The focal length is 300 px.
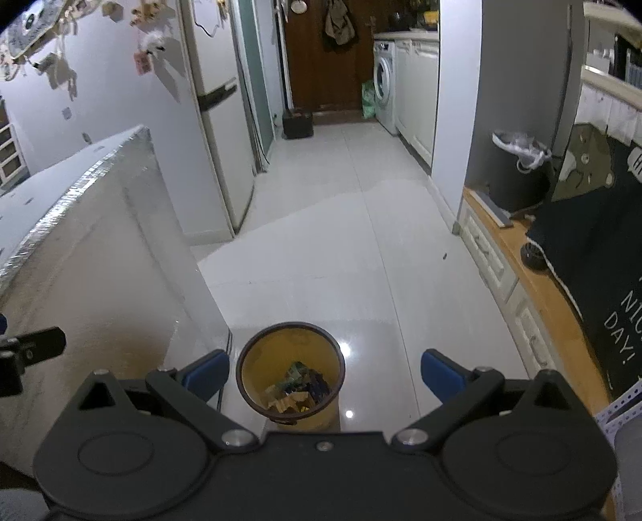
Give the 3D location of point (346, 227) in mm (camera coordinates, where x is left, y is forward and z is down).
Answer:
(-88, 1418, -242)

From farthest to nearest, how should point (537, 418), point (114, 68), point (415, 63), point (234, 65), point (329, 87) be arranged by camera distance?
1. point (329, 87)
2. point (415, 63)
3. point (234, 65)
4. point (114, 68)
5. point (537, 418)

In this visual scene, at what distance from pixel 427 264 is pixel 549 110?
866 mm

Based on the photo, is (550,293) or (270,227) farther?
(270,227)

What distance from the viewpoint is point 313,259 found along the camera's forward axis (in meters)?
1.271

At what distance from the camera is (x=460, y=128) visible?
108.0 cm

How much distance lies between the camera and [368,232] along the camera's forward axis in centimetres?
138.0

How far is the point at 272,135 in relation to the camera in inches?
90.70

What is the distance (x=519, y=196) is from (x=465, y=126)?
1.209ft

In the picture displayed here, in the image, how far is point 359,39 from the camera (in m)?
2.254

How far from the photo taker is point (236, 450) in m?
0.051

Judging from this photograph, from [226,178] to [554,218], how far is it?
4.296 feet

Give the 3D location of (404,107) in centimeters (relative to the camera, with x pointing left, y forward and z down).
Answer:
(-54.7, 186.0, -123.6)

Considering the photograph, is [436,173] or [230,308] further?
[436,173]

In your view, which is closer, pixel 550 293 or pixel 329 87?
pixel 550 293

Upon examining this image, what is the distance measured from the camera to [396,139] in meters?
2.240

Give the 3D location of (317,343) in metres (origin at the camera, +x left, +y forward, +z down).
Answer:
(0.027, 0.742, 0.164)

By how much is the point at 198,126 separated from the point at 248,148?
2.161ft

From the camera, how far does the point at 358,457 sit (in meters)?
0.050

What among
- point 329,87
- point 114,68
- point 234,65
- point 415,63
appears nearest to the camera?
point 114,68

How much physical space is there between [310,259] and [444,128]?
36.07 inches

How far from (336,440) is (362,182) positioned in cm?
179.2

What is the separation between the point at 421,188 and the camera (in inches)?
64.93
